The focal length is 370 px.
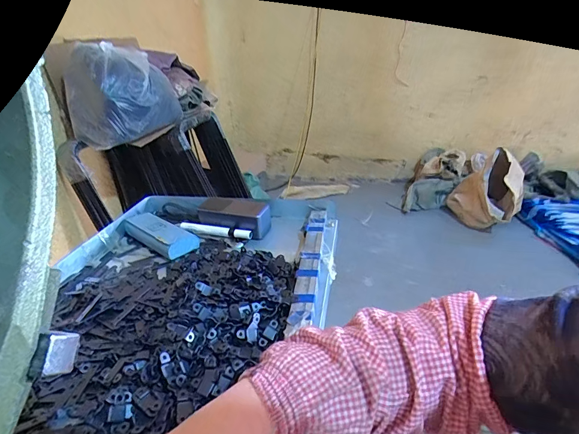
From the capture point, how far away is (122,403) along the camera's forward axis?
1.135 ft

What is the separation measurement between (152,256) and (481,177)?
2.059 metres

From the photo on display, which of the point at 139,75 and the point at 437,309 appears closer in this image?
the point at 437,309

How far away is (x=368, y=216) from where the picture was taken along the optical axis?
93.00 inches

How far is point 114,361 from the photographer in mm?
402

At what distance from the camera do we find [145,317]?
46.8cm

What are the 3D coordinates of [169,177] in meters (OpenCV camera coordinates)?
(-0.540, -0.176, 1.663)

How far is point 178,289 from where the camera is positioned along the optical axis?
20.10 inches

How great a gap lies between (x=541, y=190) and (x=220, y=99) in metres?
2.188

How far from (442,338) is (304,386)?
13.3 centimetres

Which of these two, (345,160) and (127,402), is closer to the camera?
(127,402)

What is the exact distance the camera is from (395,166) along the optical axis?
2.627 metres

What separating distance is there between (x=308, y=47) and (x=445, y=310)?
83.91 inches

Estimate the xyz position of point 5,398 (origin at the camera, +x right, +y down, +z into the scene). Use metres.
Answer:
(-0.135, 0.086, 0.177)

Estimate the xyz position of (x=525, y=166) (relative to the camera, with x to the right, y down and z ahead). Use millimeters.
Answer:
(1459, -309, 2284)

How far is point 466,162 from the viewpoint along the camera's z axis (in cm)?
246.0

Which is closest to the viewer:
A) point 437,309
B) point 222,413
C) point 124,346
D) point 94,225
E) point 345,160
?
point 222,413

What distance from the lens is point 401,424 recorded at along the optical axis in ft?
1.013

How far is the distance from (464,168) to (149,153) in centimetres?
197.4

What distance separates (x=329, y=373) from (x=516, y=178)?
2.331 metres

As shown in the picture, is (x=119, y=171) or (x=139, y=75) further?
(x=119, y=171)

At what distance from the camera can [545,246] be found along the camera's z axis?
210.6 cm

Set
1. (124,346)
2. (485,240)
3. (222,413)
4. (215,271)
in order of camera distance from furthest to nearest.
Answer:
(485,240) > (215,271) > (124,346) > (222,413)
